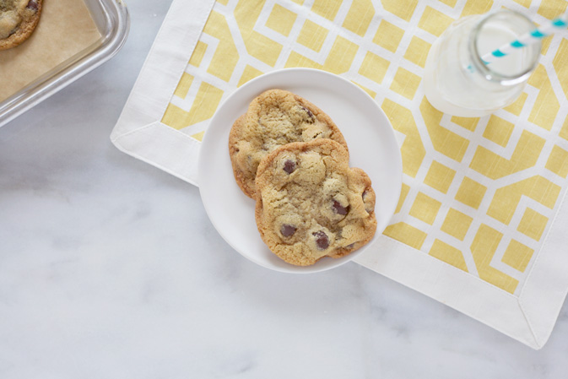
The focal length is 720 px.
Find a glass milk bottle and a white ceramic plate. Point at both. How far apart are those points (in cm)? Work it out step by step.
Glass milk bottle: at (469, 70), depth ≈ 50.7 cm
White ceramic plate: at (350, 124), depth ≈ 55.8 cm
Gap in the image plane ≈ 8.6 cm
Depth gap = 55.8 - 50.7 = 5.1 cm
Distance = sqrt(gap in the image plane^2 + depth gap^2) = sqrt(8.6^2 + 5.1^2) = 10.0 cm
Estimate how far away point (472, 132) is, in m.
0.58
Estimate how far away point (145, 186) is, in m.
0.59
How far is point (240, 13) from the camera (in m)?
0.57
